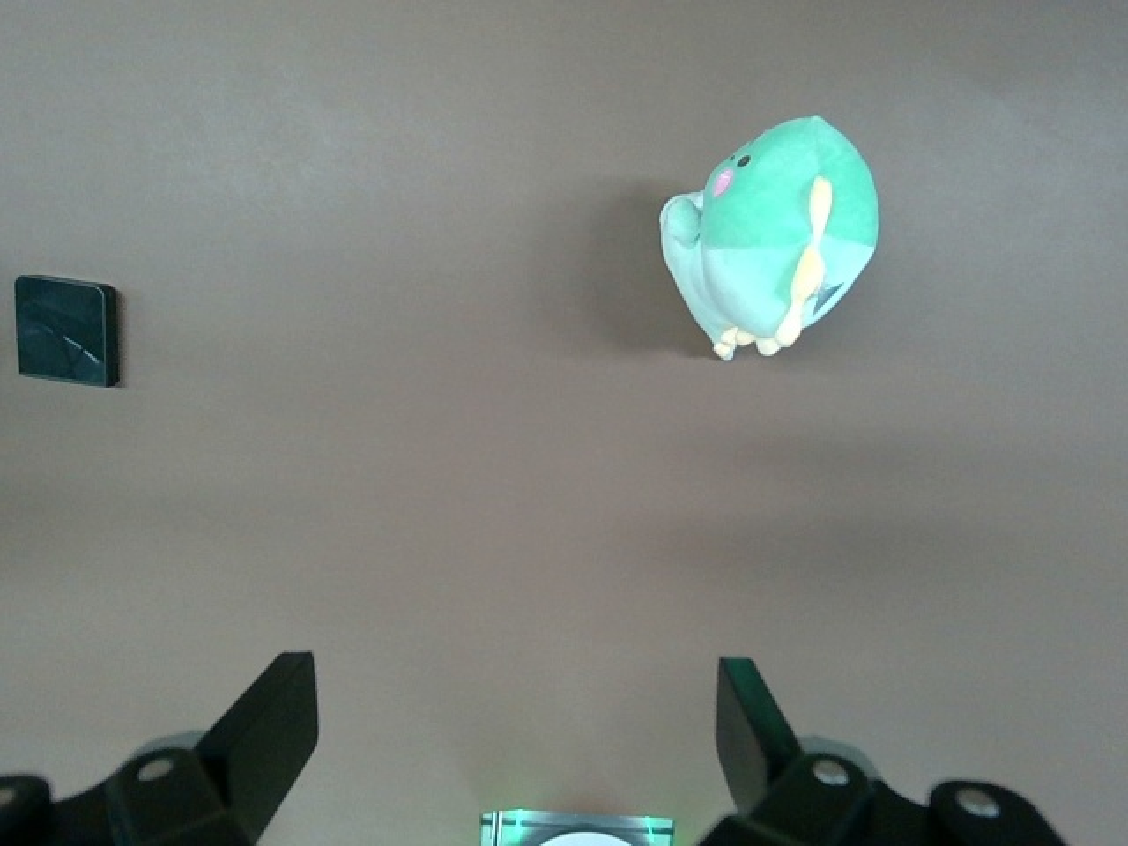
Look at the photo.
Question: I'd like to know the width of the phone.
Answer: 8.1 centimeters

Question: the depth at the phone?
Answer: 55.7 centimeters

